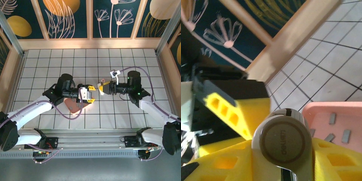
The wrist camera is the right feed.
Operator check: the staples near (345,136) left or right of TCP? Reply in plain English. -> To reach the staples near (345,136), the hand has to go right.
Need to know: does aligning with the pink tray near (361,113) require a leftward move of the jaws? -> no
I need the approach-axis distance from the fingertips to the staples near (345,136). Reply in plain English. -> The approach depth from the fingertips to the staples near (345,136) is about 16.5 centimetres.
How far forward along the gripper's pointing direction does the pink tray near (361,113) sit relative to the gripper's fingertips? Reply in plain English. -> Ignoring sideways offset, the pink tray near (361,113) is ahead of the fingertips along the gripper's pointing direction by 18.6 centimetres.
